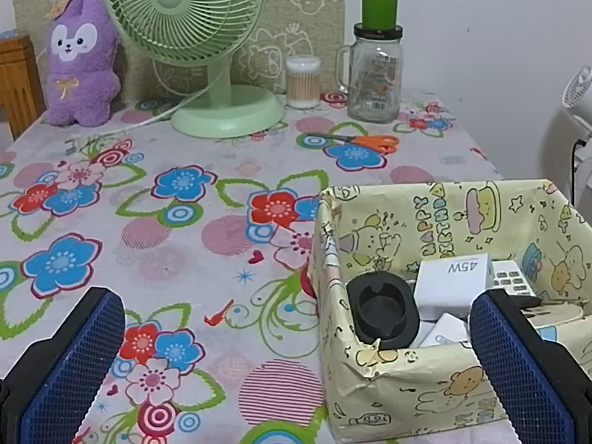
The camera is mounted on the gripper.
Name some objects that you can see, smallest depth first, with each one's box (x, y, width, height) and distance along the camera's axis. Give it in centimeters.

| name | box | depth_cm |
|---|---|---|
| black round plastic object | [347, 272, 72, 77] | 31.2 |
| glass mason jar | [336, 23, 66, 101] | 64.6 |
| cotton swab container | [286, 56, 35, 54] | 70.3 |

